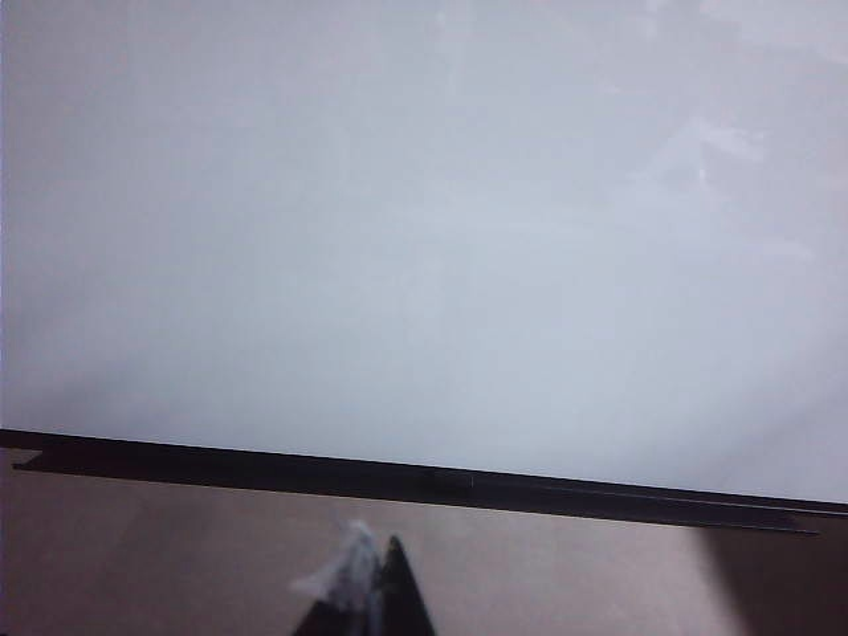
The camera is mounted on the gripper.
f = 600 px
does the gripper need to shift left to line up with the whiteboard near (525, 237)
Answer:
No.
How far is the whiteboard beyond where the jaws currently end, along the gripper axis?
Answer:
About 31.3 cm along the axis.
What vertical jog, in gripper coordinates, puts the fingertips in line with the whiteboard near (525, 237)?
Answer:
You'd move 6.7 cm down.
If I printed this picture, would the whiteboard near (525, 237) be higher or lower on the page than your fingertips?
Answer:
The whiteboard near (525, 237) is higher in the picture.
